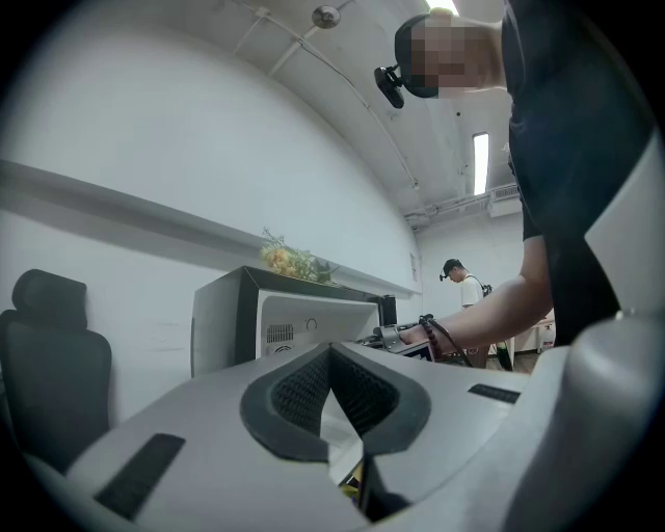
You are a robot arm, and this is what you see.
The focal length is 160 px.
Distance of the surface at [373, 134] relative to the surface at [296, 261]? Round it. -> Approximately 2.0 m.
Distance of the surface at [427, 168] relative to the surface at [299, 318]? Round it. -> Approximately 2.8 m.
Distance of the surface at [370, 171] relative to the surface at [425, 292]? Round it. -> Approximately 2.5 m.
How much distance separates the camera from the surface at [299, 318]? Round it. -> Approximately 0.5 m.
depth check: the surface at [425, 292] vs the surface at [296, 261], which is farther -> The surface at [425, 292].
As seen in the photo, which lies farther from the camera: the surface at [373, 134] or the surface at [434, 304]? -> The surface at [434, 304].
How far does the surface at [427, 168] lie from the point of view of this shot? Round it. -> Approximately 2.0 m.
